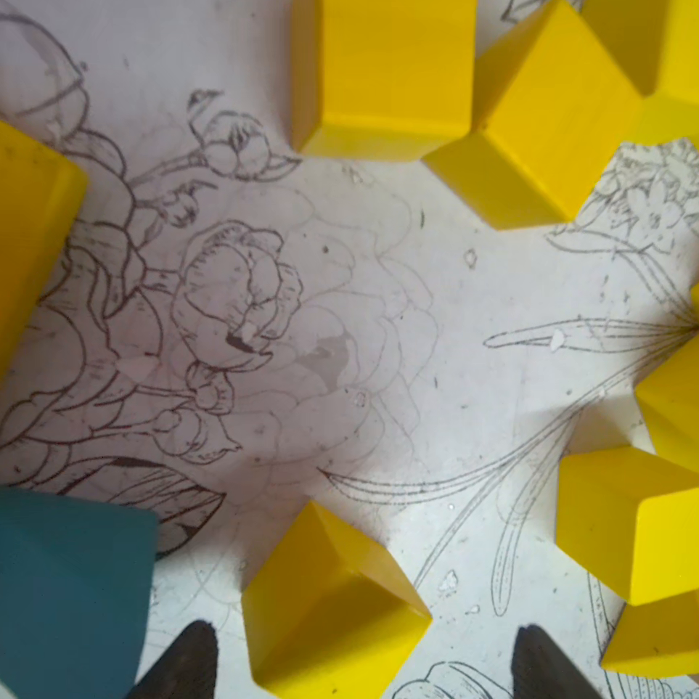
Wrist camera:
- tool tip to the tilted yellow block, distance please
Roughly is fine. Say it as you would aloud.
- one centimetre
